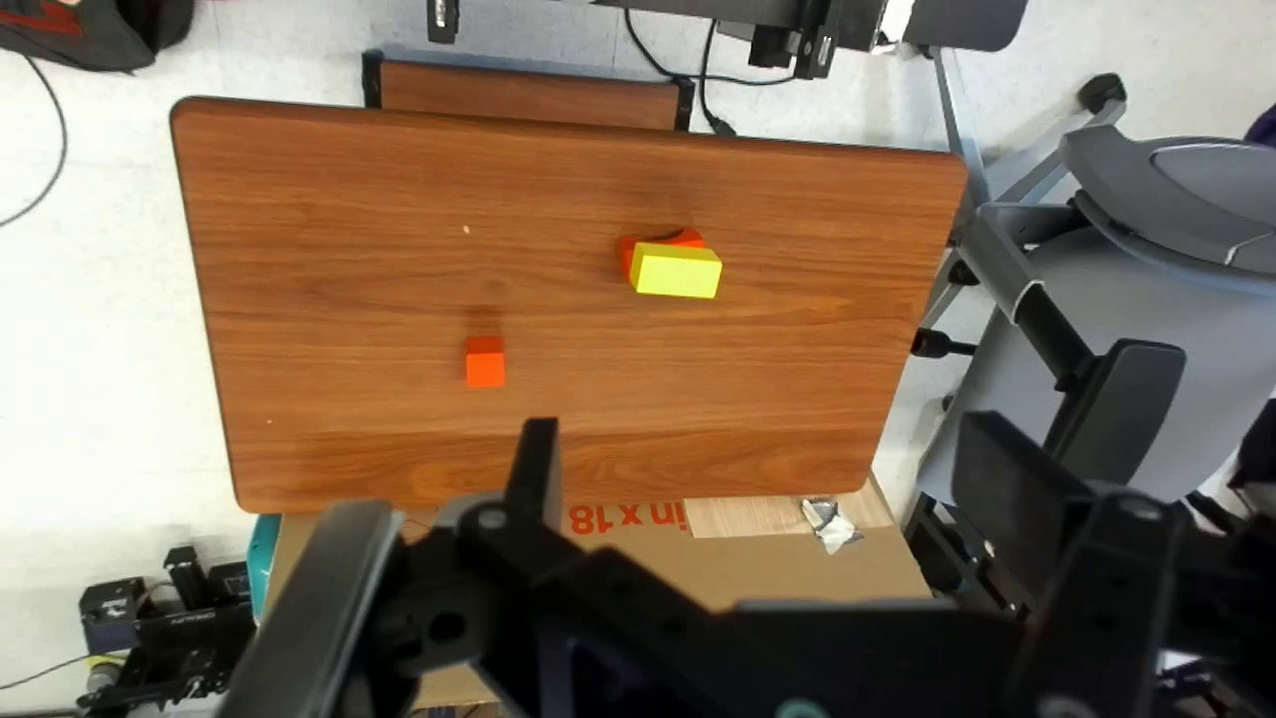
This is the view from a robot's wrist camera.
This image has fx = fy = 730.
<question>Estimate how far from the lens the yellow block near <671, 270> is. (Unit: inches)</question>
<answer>around 21.5in</answer>
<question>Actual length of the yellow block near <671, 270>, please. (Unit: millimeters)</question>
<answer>around 67mm</answer>
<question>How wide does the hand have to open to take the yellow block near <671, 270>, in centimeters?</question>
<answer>around 3.7cm</answer>
